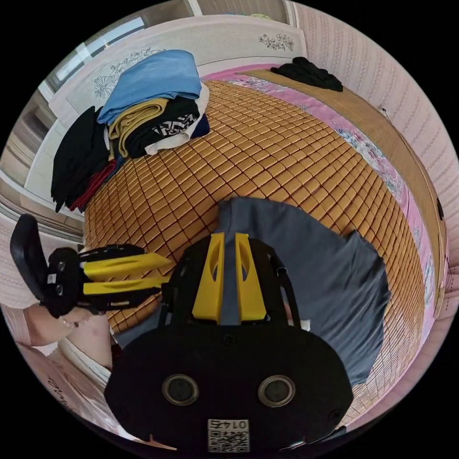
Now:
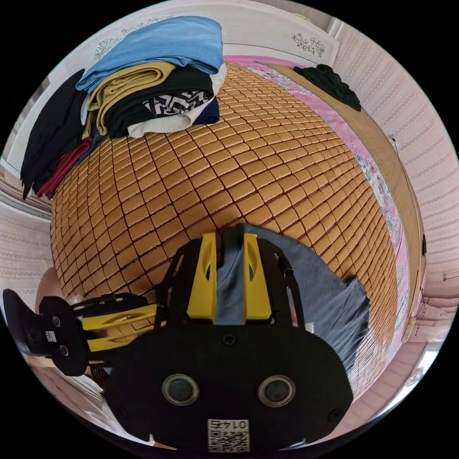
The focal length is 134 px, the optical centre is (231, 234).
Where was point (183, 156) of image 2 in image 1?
[188, 161]
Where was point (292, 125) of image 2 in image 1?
[269, 119]
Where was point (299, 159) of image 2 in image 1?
[276, 144]
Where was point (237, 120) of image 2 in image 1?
[224, 128]
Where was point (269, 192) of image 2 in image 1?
[253, 171]
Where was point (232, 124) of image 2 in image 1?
[220, 131]
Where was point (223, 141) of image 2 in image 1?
[214, 145]
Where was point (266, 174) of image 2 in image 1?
[248, 159]
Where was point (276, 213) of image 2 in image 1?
[260, 185]
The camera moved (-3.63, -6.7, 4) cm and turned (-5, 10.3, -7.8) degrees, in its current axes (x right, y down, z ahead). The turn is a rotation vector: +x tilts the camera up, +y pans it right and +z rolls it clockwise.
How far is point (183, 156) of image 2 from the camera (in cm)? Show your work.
Match in image 1: (188, 161)
Lens distortion: too large to triangulate
Depth: about 16.9 cm
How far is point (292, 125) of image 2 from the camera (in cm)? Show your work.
Match in image 1: (269, 119)
Lens distortion: too large to triangulate
Depth: about 20.5 cm
